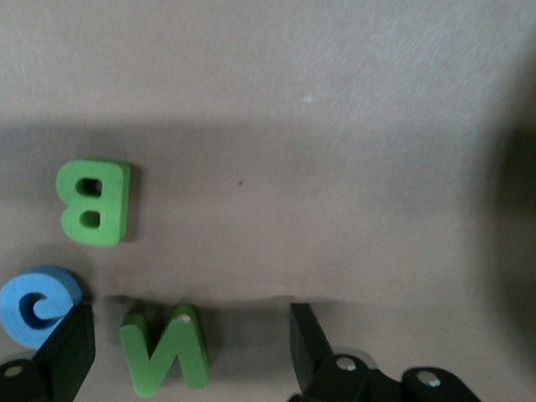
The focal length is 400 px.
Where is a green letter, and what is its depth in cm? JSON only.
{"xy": [181, 341], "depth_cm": 15.1}
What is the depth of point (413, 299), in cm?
15.0
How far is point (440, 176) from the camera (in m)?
0.143
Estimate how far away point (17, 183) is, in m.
0.154
